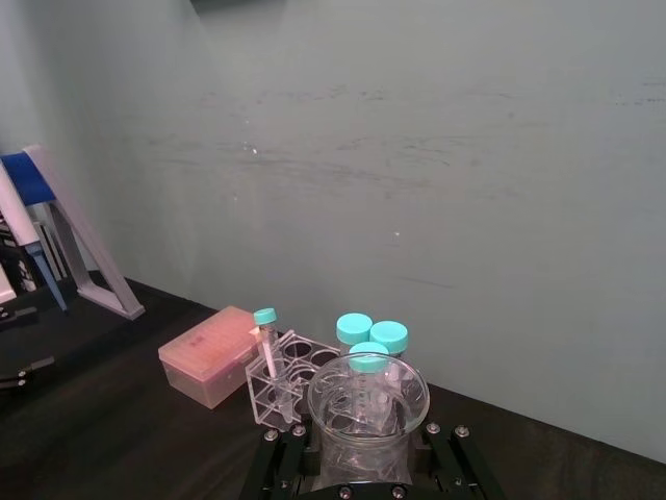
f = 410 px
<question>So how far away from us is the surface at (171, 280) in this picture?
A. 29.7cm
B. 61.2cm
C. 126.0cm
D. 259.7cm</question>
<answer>C</answer>
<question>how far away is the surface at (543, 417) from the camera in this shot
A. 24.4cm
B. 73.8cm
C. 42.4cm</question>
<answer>B</answer>
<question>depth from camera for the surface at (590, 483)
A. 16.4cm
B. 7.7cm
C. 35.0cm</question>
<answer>C</answer>
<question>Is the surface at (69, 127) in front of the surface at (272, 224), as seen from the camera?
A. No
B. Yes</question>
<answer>A</answer>
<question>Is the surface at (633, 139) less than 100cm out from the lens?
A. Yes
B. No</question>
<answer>A</answer>
